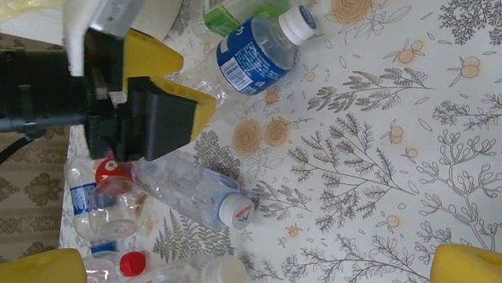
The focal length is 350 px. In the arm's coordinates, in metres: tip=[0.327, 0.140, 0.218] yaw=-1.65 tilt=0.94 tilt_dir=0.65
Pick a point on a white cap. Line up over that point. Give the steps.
White cap: at (298, 26)
Where the gripper would land: (455, 223)
Error right in the picture ≈ -0.090 m
Error up in the picture ≈ 0.163 m
Picture right, in the arm's axes = (cos(yaw), sin(yaw)) = (cos(-1.65), sin(-1.65)) = (-0.079, -0.997)
Picture up, in the arm's axes = (-sin(yaw), cos(yaw)) = (0.997, -0.079)
Move = error right × picture right + error up × picture up = -0.090 × (-0.079, -0.997) + 0.163 × (0.997, -0.079) = (0.170, 0.077) m
Target = tip + move = (0.327, 0.140) + (0.170, 0.077) = (0.497, 0.217) m
Distance to move = √(0.170² + 0.077²) = 0.187 m
Lined up to begin with (within 0.02 m)? 0.187 ≥ 0.02, so no
